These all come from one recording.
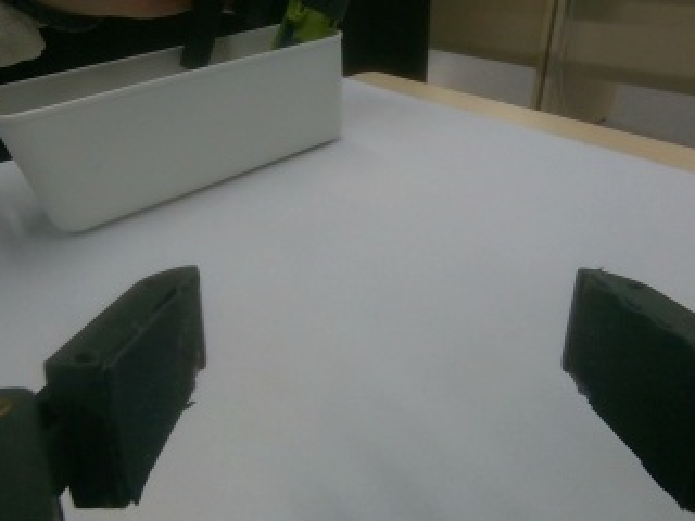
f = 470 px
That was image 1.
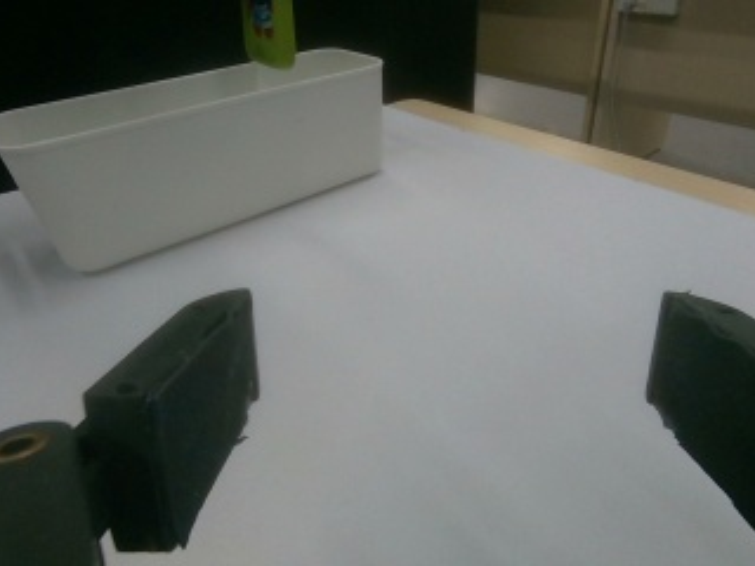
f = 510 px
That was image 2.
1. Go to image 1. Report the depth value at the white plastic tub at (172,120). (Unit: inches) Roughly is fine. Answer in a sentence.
The z-distance from the camera to the white plastic tub at (172,120) is 14 in.
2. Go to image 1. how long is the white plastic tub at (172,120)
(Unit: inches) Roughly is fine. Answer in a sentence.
Measured along its longest side, the white plastic tub at (172,120) is about 10 in.
